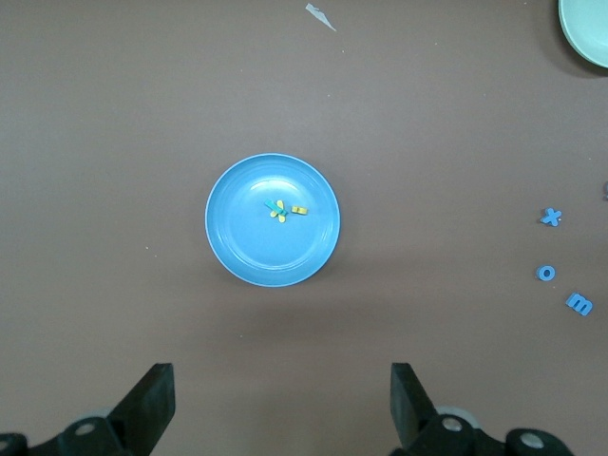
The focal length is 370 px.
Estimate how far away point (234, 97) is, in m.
0.541
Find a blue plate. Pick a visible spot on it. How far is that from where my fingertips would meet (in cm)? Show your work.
Where the fingertips would meet: at (283, 371), depth ≈ 16.4 cm
Blue plate: at (267, 252), depth ≈ 56.3 cm
Forward = object depth - fingertip depth = 56.3 - 16.4 = 39.9 cm
Right of the fingertips ≈ -5.0 cm
Down from the fingertips ≈ -3.2 cm
Distance = sqrt(forward^2 + right^2 + down^2) = sqrt(39.9^2 + (-5.0)^2 + (-3.2)^2) = 40.3 cm
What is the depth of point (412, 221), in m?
0.567
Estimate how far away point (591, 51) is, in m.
0.516
